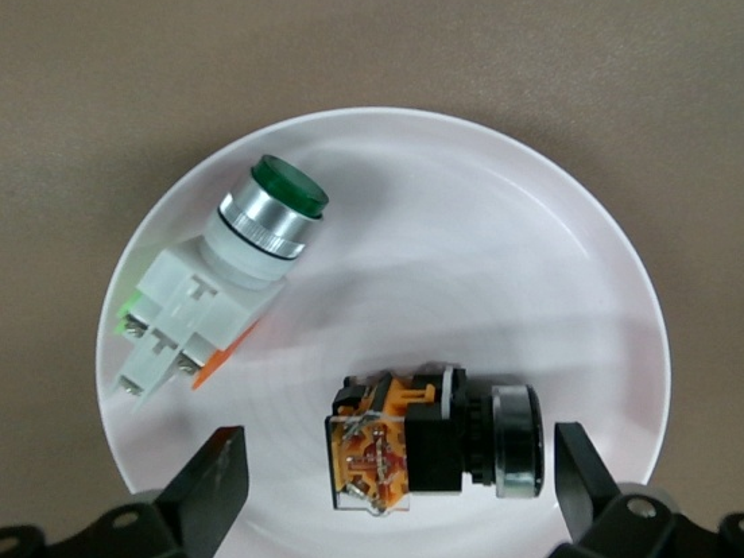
To tow the orange switch at (431, 438) over to the green pushbutton at (217, 297), which way should the robot drag it, right or left?
(a) right
(b) left
Answer:
b
Looking from the bottom of the picture upward, is the orange switch at (431, 438) seen earlier than the green pushbutton at (217, 297)?
(a) yes
(b) no
Answer:
a
In pixel coordinates, is x of the green pushbutton at (217, 297) minus x of the orange switch at (431, 438) negative or positive?
(a) negative
(b) positive
Answer:
a
Assuming grippers parked at each side edge of the image and the closer one picks things up, will the left gripper pick up the pink plate at (566, 256)?
(a) yes
(b) no
Answer:
b
If this image were projected onto a see-through screen, is the pink plate at (566, 256) on the left or right for viewers behind the screen?
(a) left
(b) right
Answer:
a
